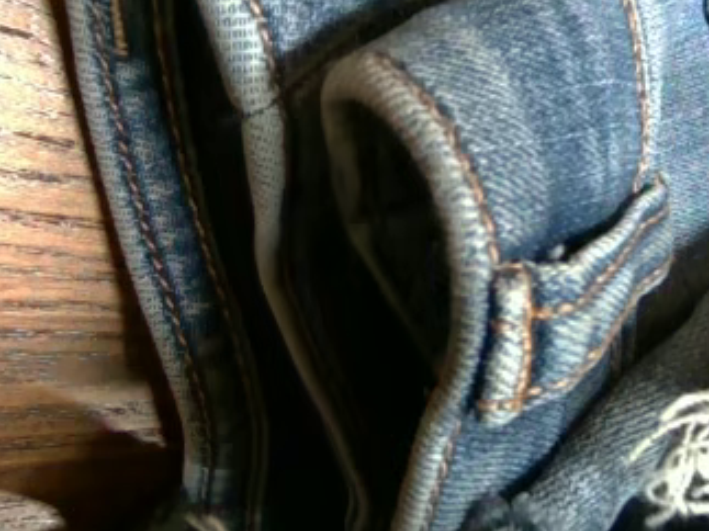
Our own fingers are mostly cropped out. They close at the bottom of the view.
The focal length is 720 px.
Question: Please report the distance between the lens and the jeans located at 510,205.
a. 12 centimetres
b. 4 centimetres
c. 7 centimetres
Answer: c

Question: Which direction, left or right, aligns the end effector with the jeans located at 510,205?
a. left
b. right
Answer: b

